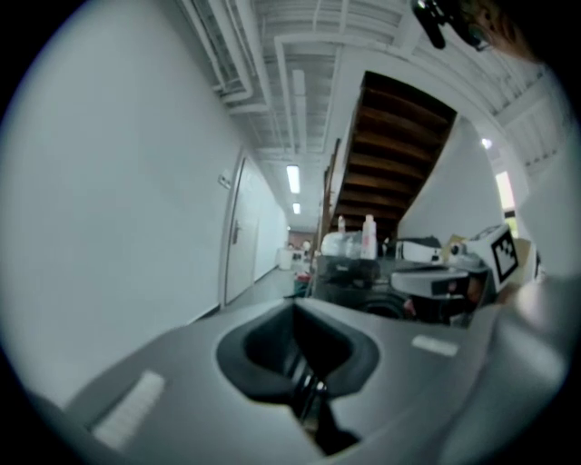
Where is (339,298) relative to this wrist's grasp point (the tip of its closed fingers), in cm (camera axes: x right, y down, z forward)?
(19.6, 22.1, 42.5)

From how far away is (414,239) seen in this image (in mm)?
1248

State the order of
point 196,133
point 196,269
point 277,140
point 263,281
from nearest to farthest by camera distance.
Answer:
point 196,133, point 196,269, point 277,140, point 263,281

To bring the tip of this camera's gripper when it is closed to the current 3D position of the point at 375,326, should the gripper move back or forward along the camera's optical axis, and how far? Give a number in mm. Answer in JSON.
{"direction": "back", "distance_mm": 58}

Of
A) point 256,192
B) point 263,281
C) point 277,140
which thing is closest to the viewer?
point 277,140

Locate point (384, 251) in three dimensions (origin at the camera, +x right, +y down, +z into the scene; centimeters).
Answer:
(138.4, 25.3, 179.8)

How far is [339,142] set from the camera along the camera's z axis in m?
1.613

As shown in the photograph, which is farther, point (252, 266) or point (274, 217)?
point (274, 217)

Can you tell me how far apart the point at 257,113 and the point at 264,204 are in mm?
1713

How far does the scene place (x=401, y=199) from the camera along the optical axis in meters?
1.794

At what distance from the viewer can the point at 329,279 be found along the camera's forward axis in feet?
1.843

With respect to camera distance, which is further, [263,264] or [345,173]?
[263,264]

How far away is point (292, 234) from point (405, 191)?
307.8 centimetres

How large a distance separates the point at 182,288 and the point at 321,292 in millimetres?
1072

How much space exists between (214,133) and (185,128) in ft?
1.217

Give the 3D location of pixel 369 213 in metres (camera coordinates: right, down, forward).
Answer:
(1.262, -0.330, 2.036)

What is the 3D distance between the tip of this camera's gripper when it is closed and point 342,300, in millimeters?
522

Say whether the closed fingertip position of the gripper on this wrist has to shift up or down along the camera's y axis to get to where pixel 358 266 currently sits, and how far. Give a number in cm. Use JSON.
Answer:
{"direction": "down", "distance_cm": 8.5}

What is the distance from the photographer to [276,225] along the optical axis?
389.8cm

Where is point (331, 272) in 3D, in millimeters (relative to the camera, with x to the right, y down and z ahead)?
(174, 163, 564)

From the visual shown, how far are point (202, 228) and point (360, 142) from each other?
73.31 inches

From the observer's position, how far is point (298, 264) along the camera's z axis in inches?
156.64

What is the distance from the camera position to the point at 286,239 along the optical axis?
155.92 inches

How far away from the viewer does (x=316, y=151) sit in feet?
6.653

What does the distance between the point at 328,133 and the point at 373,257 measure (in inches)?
67.08

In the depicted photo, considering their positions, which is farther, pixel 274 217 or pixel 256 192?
pixel 274 217

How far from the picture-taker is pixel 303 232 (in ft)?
13.520
